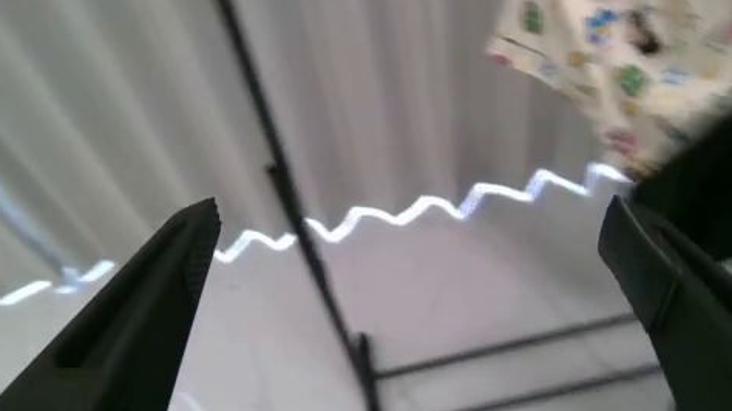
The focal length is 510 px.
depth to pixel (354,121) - 4 feet
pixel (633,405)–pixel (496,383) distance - 1 foot
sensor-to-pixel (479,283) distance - 4 feet
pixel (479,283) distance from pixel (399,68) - 2 feet
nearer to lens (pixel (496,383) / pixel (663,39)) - pixel (663,39)
